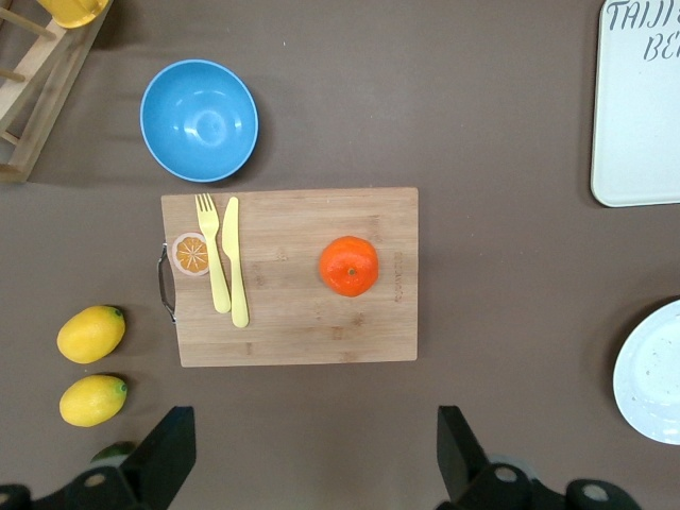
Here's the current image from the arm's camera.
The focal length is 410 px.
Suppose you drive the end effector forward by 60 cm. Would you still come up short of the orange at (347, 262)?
no
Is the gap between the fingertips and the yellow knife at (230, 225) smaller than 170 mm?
no
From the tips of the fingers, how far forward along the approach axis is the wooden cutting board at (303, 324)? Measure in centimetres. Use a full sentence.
In the gripper's forward direction, the gap from the tips to the wooden cutting board at (303, 324) measures 39.3 cm.
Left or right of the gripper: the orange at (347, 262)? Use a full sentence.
The side of the gripper that the orange at (347, 262) is on is the right.
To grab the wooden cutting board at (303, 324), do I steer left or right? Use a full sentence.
In the photo, the wooden cutting board at (303, 324) is found to the left of the gripper.
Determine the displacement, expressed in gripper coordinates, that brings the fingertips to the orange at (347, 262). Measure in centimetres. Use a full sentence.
Measured from the fingertips in the gripper's own frame, the orange at (347, 262) lies 1.5 cm to the right, 3.0 cm up and 32.6 cm forward.
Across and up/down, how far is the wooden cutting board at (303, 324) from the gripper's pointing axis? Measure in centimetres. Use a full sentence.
In the gripper's own frame, pointing the fingers straight at the wooden cutting board at (303, 324) calls for a shift of 4.5 cm to the left and 6.1 cm down.
